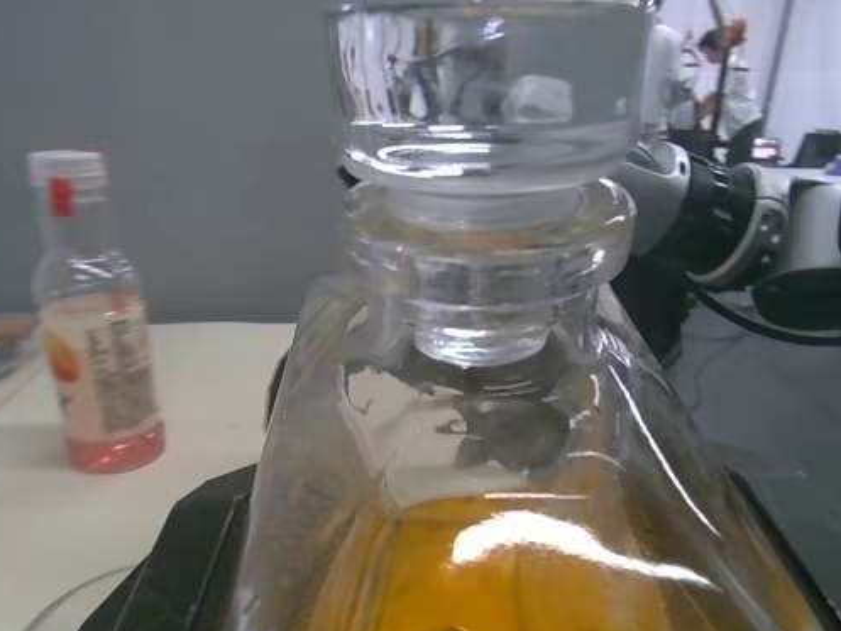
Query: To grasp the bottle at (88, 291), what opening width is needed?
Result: Roughly 6.1cm.
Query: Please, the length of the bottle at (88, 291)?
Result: My estimate is 19.3cm.
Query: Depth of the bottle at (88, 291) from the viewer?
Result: Around 39.3cm.
